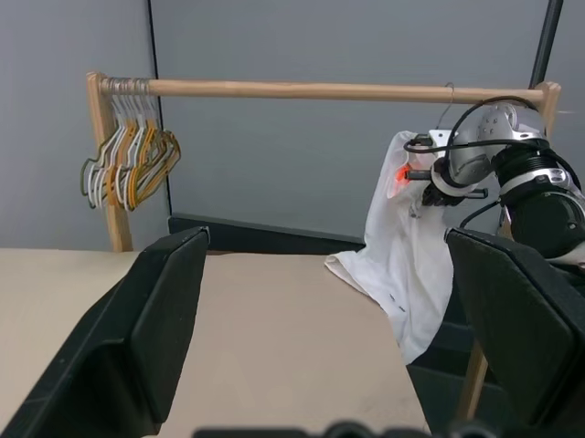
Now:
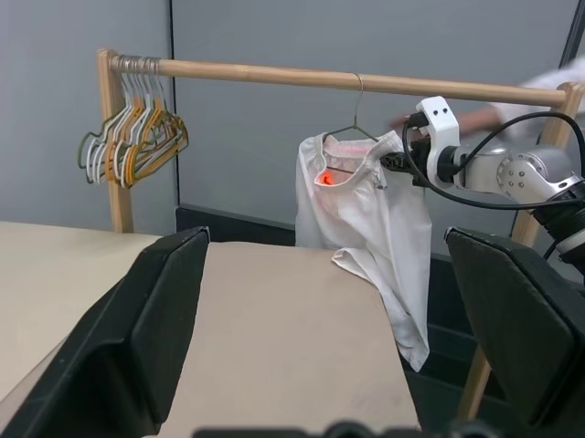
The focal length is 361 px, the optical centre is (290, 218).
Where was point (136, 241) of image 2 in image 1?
hidden
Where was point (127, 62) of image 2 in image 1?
[117, 84]
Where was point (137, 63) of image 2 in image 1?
[127, 84]
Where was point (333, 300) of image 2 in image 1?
[334, 307]
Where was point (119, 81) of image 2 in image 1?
[110, 103]
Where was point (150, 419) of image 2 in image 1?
on the gripper
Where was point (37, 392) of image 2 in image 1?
on the gripper
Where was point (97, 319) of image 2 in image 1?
on the gripper
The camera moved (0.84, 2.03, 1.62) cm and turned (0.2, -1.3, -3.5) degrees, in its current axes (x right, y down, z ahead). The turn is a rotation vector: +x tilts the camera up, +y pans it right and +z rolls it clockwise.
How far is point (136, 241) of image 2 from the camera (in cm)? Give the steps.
In image 1: hidden, so can't triangulate
Estimated depth ≈ 66.4 cm
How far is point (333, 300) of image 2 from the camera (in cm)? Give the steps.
In image 1: (334, 307)
Lens distortion: small
Corrected for the turn = (334, 307) rotated by (-0.2, 1.3, 3.5) degrees = (337, 311)
Parallax in y = 311 - 300 = 11 px
Pixels from centre = 311 - 218 = 93 px
Depth = (focal length * move down - pixels from centre * move ahead) / parallax = (361 * 2.03 - 93 * 1.62) / 11 = (732.83 - 150.66) / 11 = 582.17 / 11 = 52.9 cm
